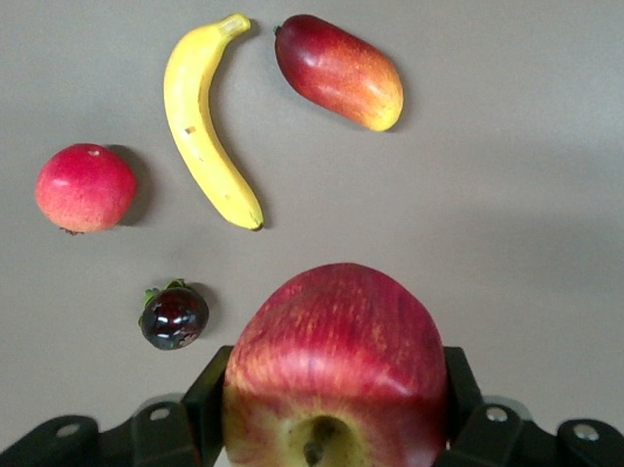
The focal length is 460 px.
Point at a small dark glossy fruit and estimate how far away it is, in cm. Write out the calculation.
Location: (173, 315)
Edge pixels: (163, 289), (184, 345)
Size in pixels = √((184 − 163)² + (345 − 289)²) = 60 px
True size ≈ 5.7 cm
Distance = focal length × true size ÷ size in pixels = 460 × 5.7 ÷ 60 = 43.7 cm
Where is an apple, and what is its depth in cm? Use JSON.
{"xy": [333, 372], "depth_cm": 11.9}
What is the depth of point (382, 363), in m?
0.122
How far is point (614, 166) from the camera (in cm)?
41.0
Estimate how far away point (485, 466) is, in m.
0.086
